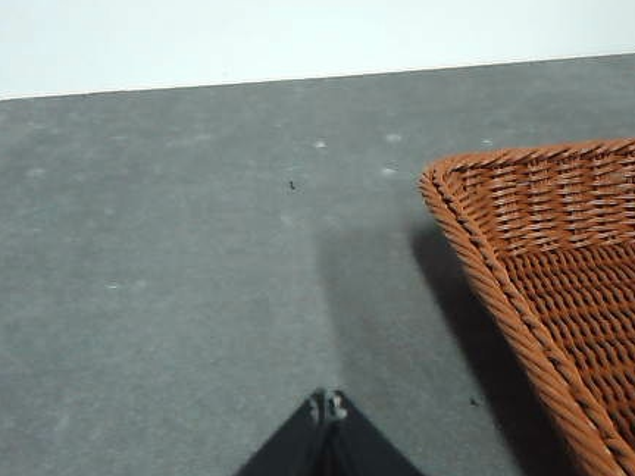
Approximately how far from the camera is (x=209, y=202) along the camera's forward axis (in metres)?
0.490

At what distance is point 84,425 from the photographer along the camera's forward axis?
0.296 metres

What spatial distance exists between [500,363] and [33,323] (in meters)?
0.248

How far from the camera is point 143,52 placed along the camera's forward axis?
2.376 ft

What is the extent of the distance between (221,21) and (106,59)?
0.420 feet

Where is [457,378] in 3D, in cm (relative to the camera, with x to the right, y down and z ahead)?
(6.6, 6.6, 31.1)

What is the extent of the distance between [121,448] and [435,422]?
0.136 metres

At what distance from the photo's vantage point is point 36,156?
23.05 inches

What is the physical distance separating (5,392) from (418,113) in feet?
1.459

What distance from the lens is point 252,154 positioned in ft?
1.860

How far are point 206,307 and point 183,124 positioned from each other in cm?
31.5

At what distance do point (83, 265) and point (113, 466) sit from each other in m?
0.175

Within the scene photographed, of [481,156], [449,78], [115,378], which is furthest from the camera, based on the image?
[449,78]

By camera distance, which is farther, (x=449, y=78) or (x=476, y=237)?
(x=449, y=78)

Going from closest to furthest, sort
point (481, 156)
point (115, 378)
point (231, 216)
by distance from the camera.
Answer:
point (115, 378)
point (481, 156)
point (231, 216)

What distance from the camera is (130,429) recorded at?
0.292m

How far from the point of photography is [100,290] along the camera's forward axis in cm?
39.3

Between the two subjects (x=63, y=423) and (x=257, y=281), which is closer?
(x=63, y=423)

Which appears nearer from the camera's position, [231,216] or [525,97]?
[231,216]

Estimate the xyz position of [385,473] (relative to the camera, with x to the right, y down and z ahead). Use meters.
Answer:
(0.010, 0.034, 0.093)

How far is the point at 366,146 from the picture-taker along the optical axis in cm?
57.2

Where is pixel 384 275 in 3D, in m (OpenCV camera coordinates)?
(0.040, 0.022, 0.393)

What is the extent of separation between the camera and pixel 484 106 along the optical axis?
2.117 ft
